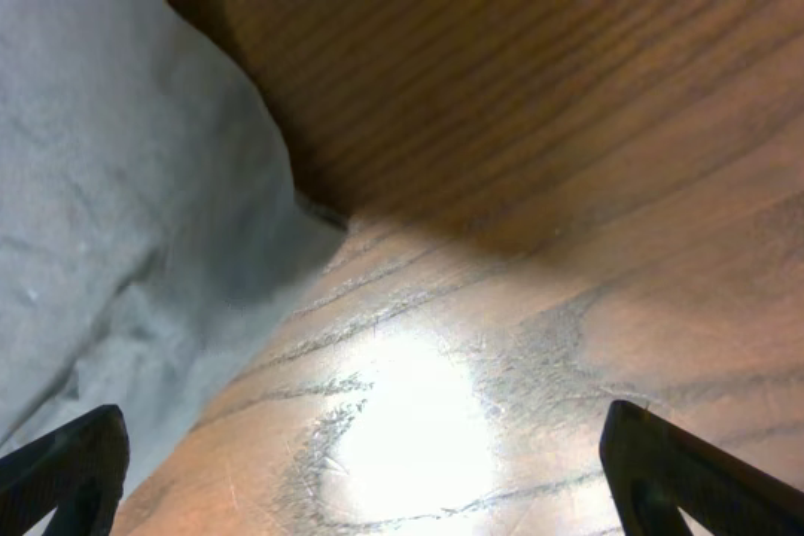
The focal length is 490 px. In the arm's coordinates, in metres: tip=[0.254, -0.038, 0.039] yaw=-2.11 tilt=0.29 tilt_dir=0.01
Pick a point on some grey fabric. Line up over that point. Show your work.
Grey fabric: at (107, 247)
Going straight down, the gripper lands at: (388, 349)
Error right in the picture ≈ -0.092 m
Error up in the picture ≈ 0.029 m
Picture right, in the arm's axes = (cos(yaw), sin(yaw)) = (cos(-2.11), sin(-2.11)) = (-0.513, -0.858)
Picture up, in the arm's axes = (-sin(yaw), cos(yaw)) = (0.858, -0.513)
Move = error right × picture right + error up × picture up = -0.092 × (-0.513, -0.858) + 0.029 × (0.858, -0.513) = (0.072, 0.064) m
Target = tip + move = (0.254, -0.038) + (0.072, 0.064) = (0.326, 0.026) m
Distance to move = √(0.072² + 0.064²) = 0.096 m
Lined up before the move (within 0.02 m)? 0.096 ≥ 0.02, so no
